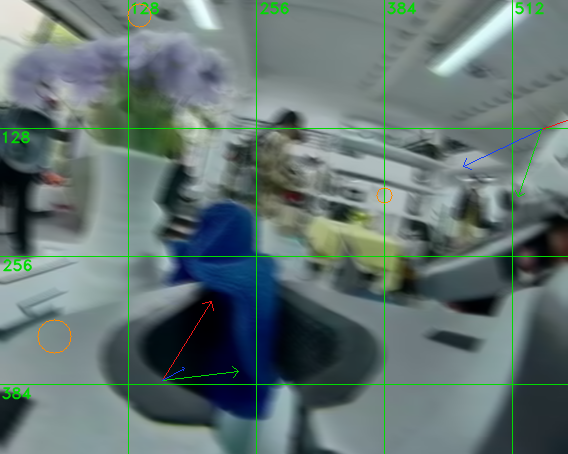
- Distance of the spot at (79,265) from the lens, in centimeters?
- About 9 centimeters.
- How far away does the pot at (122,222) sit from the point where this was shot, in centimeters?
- About 11 centimeters.
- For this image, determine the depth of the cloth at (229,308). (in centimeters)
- About 9 centimeters.
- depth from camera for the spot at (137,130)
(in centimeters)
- About 9 centimeters.
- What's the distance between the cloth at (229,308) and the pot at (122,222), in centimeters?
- About 9 centimeters.
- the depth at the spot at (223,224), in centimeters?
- About 9 centimeters.
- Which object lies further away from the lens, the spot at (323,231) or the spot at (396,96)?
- The spot at (396,96).
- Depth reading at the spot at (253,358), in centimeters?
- About 8 centimeters.
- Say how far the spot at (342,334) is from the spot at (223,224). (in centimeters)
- About 7 centimeters.
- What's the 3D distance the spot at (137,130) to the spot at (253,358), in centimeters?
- About 14 centimeters.
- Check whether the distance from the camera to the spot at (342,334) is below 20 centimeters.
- Yes.
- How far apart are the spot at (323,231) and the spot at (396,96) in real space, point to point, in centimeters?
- About 270 centimeters.
